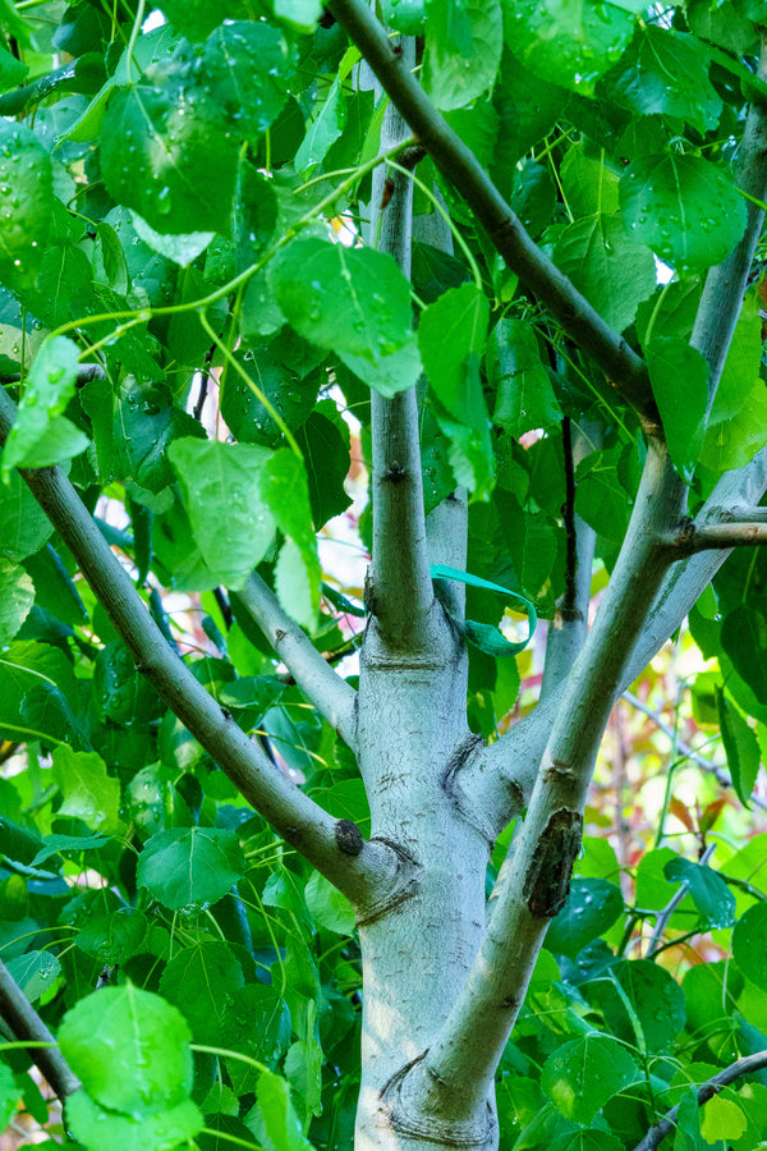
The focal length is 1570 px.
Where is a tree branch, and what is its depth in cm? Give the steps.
Pixel: (551, 815)
Opposite edges: (449, 1111), (664, 446)
Size in the image = √((664 − 449)² + (1111 − 446)²) = 699 px
Real size ≈ 28.4 cm
Distance from the camera = focal length × real size / size in the image = 1570 × 28.4 / 699 = 63.8 cm
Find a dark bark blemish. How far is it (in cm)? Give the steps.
Pixel: (552, 865)
Opposite edges: (537, 918), (569, 810)
Size in the image = √((569 − 537)² + (918 − 810)²) = 113 px
Real size ≈ 4.6 cm
Distance from the camera = focal length × real size / size in the image = 1570 × 4.6 / 113 = 63.9 cm
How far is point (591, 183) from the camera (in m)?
0.723
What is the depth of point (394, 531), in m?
0.735
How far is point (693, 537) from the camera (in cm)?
60.9
